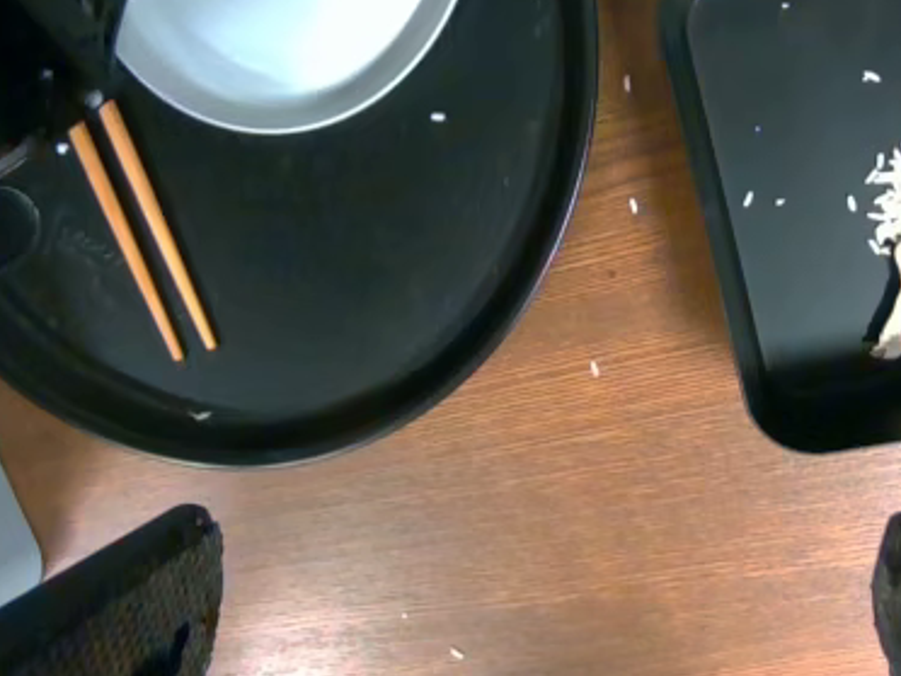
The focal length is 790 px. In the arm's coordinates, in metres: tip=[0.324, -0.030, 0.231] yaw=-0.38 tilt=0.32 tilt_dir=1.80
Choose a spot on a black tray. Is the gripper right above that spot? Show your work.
Black tray: pixel (369, 228)
Where the gripper would land: (655, 255)
Gap right in the picture: about -0.125 m
Gap up in the picture: about 0.008 m
Picture right, in the arm's axes = (cos(yaw), sin(yaw)) = (cos(-0.38), sin(-0.38)) = (0.929, -0.371)
Picture up, in the arm's axes = (-sin(yaw), cos(yaw)) = (0.371, 0.929)
Move = gap right * picture right + gap up * picture up = -0.125 * (0.929, -0.371) + 0.008 * (0.371, 0.929) = (-0.113, 0.054) m
New position = tip + move = (0.324, -0.030) + (-0.113, 0.054) = (0.211, 0.024) m
Distance to move = sqrt((-0.113)^2 + 0.054^2) = 0.125 m
Lined up (within 0.02 m)? 0.125 >= 0.02, so no
